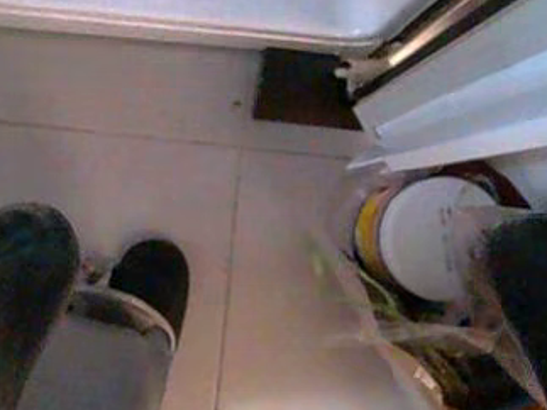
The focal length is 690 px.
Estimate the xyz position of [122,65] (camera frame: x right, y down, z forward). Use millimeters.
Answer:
(-131, -122, 583)

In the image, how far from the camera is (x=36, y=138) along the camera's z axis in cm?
58.8

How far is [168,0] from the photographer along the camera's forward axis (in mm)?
518

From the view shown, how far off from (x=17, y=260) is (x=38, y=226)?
0.034 feet

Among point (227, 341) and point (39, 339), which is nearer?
point (39, 339)

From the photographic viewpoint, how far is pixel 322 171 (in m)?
0.612

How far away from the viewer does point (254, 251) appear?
61.4 centimetres

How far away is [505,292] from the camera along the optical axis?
0.339ft

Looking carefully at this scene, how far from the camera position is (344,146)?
612mm

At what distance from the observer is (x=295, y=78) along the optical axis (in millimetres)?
594

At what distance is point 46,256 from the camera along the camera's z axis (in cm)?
9.3

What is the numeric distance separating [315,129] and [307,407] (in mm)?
250

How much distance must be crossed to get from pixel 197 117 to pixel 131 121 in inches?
2.29

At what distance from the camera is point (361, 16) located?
0.520m

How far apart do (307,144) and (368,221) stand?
0.089 metres

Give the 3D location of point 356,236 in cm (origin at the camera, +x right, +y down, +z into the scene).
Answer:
(7.1, 2.7, 60.0)

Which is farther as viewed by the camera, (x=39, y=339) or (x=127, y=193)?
(x=127, y=193)

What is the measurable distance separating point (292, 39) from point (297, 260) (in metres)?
0.198

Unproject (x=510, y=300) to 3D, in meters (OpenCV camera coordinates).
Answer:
(0.034, 0.014, 0.101)

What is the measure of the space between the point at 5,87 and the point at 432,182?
0.365 metres
